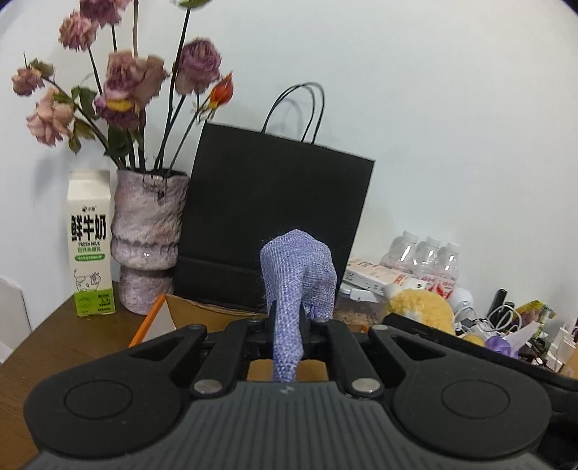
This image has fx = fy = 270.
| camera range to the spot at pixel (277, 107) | 43.9 cm. |
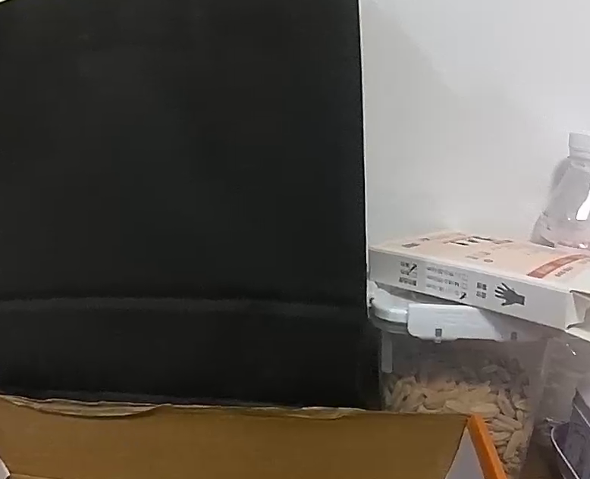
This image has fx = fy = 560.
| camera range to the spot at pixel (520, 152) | 38.3 cm. |
